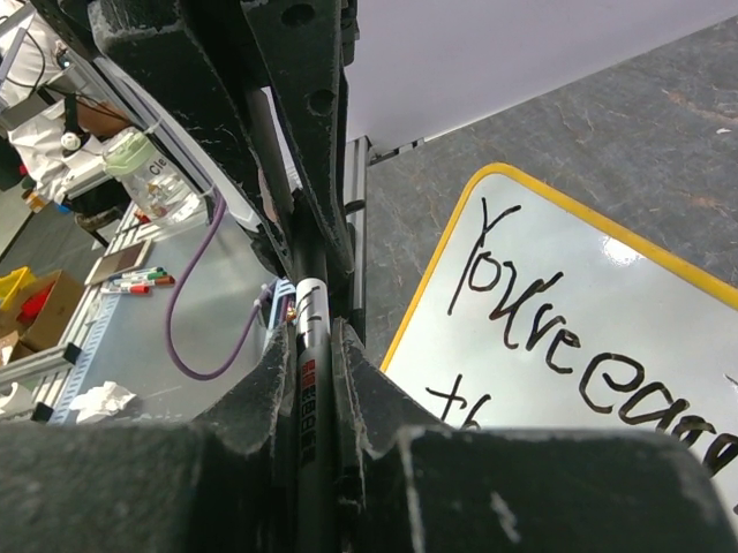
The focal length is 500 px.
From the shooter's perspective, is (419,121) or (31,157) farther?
(31,157)

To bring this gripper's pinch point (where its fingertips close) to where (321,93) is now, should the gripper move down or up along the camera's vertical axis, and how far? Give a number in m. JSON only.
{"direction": "up", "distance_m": 0.068}

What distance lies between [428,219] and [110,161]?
23.12 inches

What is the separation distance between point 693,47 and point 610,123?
0.14m

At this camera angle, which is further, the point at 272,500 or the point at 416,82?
the point at 416,82

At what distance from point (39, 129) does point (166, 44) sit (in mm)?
1549

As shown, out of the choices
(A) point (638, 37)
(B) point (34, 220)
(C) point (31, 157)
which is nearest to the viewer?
(A) point (638, 37)

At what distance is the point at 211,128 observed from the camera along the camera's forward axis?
13.7 cm

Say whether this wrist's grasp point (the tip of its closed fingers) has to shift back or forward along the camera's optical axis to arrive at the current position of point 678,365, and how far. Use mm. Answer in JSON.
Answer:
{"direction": "forward", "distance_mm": 59}

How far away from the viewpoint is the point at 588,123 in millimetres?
603

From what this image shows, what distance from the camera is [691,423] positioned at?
0.662ft

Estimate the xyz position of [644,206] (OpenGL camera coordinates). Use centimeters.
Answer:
(25.8, 6.6, -49.3)

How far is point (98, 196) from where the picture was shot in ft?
4.72

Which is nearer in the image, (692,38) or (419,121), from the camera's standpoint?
(692,38)

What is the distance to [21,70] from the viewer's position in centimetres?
67.7

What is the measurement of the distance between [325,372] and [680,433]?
16.8 cm

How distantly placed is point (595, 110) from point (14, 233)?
4732mm

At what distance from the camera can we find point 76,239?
10.924 feet

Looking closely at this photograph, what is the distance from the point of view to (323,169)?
15.7 cm

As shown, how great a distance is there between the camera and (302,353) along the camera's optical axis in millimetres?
116

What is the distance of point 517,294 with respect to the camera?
0.916 feet

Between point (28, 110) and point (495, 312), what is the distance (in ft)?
2.70

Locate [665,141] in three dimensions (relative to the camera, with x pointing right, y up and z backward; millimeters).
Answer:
(301, 138, -534)

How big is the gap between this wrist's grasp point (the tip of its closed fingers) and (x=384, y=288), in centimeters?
42.4

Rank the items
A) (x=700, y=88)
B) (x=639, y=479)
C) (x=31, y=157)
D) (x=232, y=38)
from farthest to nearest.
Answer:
1. (x=31, y=157)
2. (x=700, y=88)
3. (x=232, y=38)
4. (x=639, y=479)

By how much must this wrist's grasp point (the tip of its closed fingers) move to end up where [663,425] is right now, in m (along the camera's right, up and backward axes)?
(0.133, -0.043, -0.061)

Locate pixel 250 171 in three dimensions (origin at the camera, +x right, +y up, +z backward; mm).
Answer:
(-37, 33, -154)
